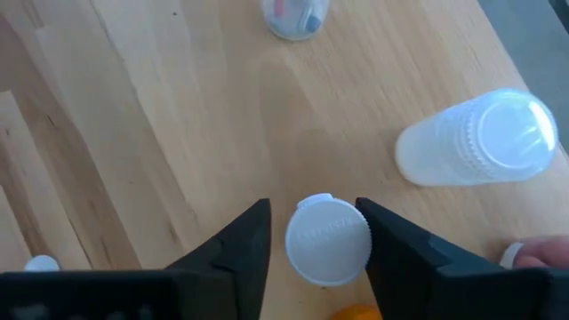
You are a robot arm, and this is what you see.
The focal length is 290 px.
how far is the hand from the white-capped pink bottle at the finger tips
Around 2.3 centimetres
